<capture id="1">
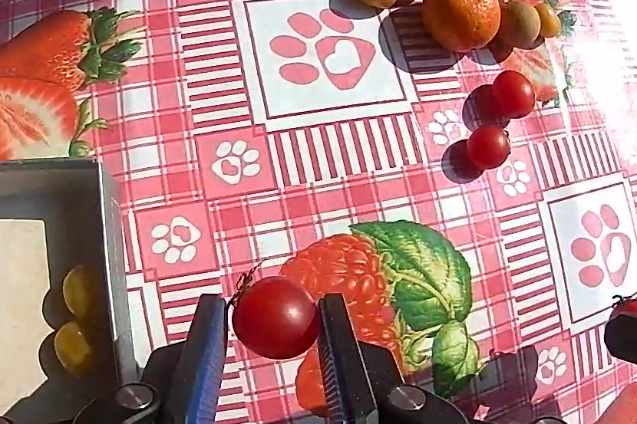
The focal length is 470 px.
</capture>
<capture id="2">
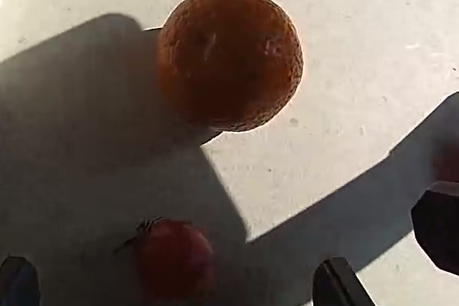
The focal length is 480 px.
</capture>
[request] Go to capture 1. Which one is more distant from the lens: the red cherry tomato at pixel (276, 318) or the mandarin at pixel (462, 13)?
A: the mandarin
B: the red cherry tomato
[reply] A
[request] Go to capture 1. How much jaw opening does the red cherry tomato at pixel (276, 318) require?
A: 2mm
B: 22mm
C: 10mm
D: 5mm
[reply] B
